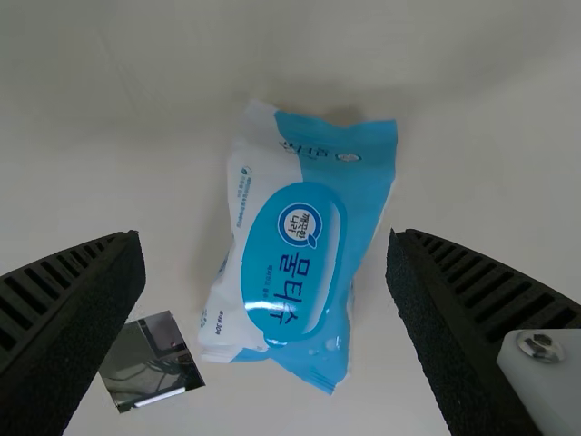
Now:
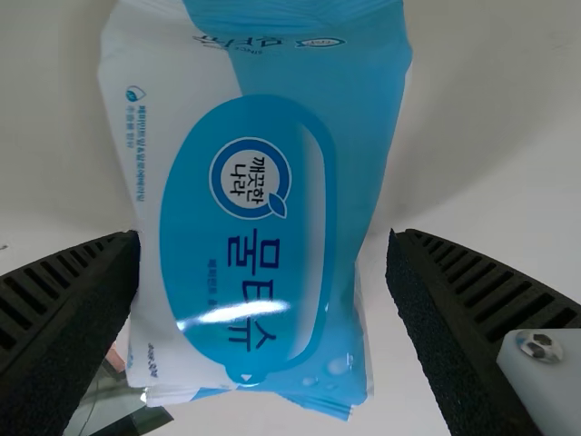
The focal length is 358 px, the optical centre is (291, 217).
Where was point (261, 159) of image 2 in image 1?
[307, 215]
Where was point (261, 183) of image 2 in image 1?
[305, 227]
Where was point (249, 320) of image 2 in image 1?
[284, 304]
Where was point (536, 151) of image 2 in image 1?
[482, 233]
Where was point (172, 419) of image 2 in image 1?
[204, 384]
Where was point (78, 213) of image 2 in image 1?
[175, 225]
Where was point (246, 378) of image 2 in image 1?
[274, 342]
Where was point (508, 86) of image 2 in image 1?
[466, 189]
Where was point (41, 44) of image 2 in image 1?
[181, 120]
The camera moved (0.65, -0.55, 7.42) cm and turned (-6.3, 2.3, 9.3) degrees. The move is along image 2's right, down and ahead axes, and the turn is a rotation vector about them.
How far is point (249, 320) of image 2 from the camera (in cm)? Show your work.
In image 1: (284, 304)
Lens distortion: small
Without the rotation = (284, 304) rotated by (6.3, -2.3, -9.3) degrees = (281, 265)
Disparity in y = 265 - 320 = -55 px
Pixels from centre = 265 - 217 = 48 px
Depth = (focal length * move down - pixels from centre * move ahead) / disparity = (358 * (-0.55) - 48 * 7.42) / (-55) = (-196.9 - 356.16) / (-55) = -553.06 / (-55) = 10.1 cm
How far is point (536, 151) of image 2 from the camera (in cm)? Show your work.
In image 1: (482, 233)
Lens distortion: small
Without the rotation = (482, 233) rotated by (6.3, -2.3, -9.3) degrees = (462, 164)
Disparity in x = 462 - 536 = -74 px
Pixels from centre = 462 - 291 = 171 px
Depth = (focal length * move right - pixels from centre * move ahead) / disparity = (358 * 0.65 - 171 * 7.42) / (-74) = (232.7 - 1268.82) / (-74) = -1036.12 / (-74) = 14.0 cm
